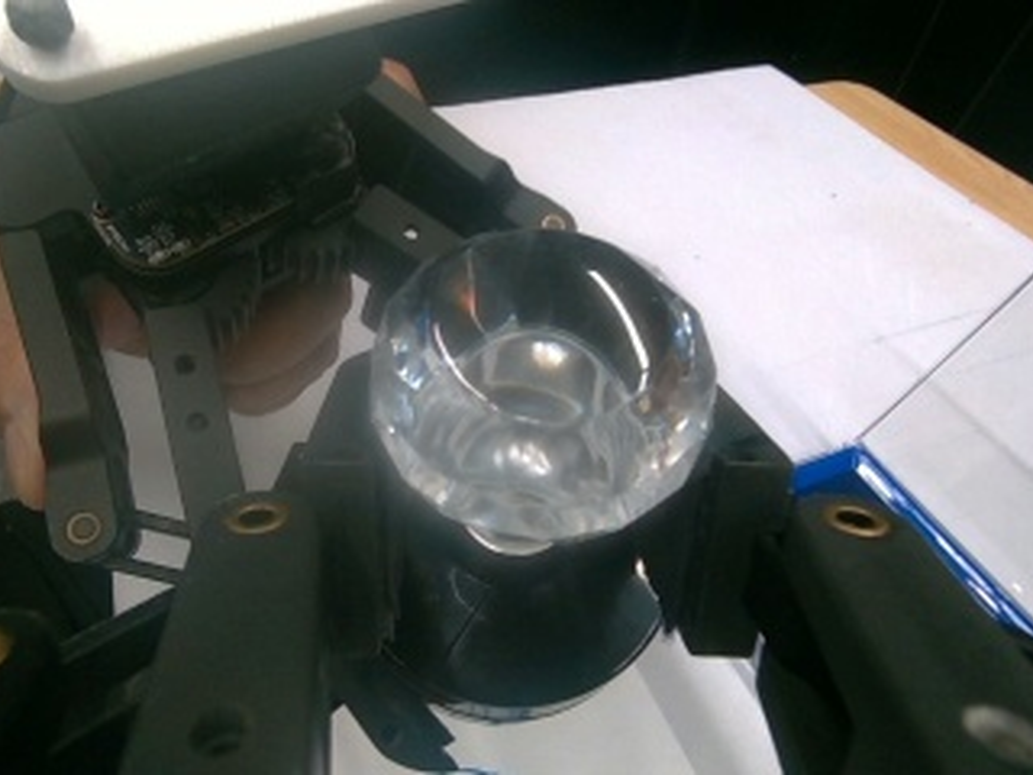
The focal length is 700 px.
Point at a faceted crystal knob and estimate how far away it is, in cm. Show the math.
Location: (547, 366)
Opposite edges: (395, 459), (692, 310)
Apparent span = √((692 - 395)² + (459 - 310)²) = 332 px
Actual span ≈ 4.3 cm
Depth = focal length · actual span / apparent span = 700 · 4.3 / 332 = 9.1 cm
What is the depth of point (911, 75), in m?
1.225
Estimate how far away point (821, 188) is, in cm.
42.1
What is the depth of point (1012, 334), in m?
0.230
